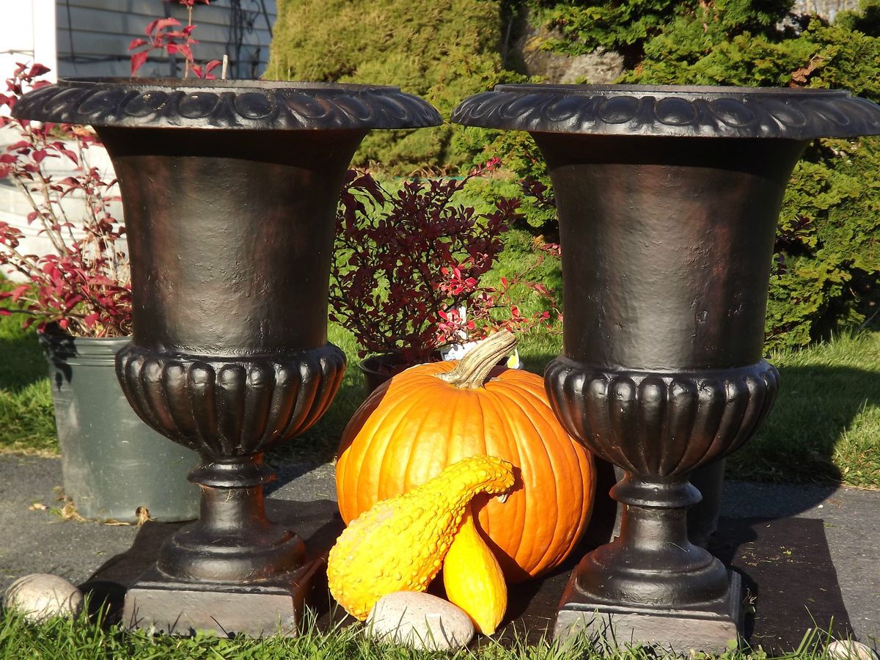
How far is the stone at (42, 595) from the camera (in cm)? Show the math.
Edge pixels: (2, 598), (83, 598)
Actual span ≈ 22.4 cm
Apparent span = 83 − 2 = 81 px
Focal length ≈ 970 px
Depth = focal length × actual span / apparent span = 970 × 22.4 / 81 = 268.2 cm
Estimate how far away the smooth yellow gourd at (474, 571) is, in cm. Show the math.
Edge pixels: (468, 507), (488, 635)
Actual span ≈ 35.8 cm
Apparent span = √((488 − 468)² + (635 − 507)²) = 130 px
Depth = focal length × actual span / apparent span = 970 × 35.8 / 130 = 267.1 cm
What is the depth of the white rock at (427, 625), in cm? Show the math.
Edge pixels: (370, 610), (474, 635)
Actual span ≈ 27.8 cm
Apparent span = √((474 − 370)² + (635 − 610)²) = 107 px
Depth = focal length × actual span / apparent span = 970 × 27.8 / 107 = 252.0 cm
